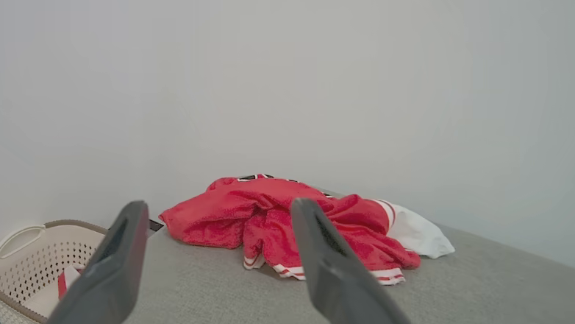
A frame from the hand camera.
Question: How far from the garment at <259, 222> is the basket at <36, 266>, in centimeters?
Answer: That's roughly 55.7 cm.

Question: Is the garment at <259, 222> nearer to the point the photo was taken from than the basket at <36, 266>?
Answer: Yep.

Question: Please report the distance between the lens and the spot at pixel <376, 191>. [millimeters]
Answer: Maybe 756 mm.

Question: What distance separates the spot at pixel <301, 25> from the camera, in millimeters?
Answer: That's 686 mm.

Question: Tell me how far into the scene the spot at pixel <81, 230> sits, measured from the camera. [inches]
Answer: Estimated at 28.3 in.

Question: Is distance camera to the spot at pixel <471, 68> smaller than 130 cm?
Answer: Yep.

